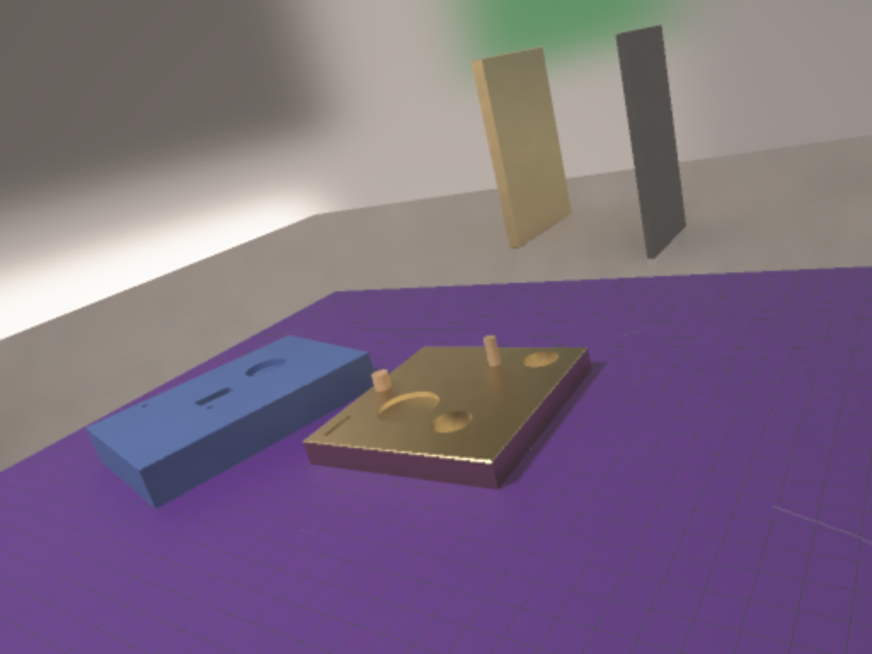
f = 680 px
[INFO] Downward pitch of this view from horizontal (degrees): 18 degrees
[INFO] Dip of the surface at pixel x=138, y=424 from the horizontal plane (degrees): 0 degrees
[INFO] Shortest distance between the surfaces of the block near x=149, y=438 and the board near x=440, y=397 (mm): 25 millimetres
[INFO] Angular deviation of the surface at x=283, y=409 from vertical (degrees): 1 degree
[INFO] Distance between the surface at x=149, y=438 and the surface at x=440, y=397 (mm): 201 millimetres
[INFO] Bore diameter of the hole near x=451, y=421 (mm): 26 millimetres
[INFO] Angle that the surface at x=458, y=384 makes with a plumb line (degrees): 90 degrees
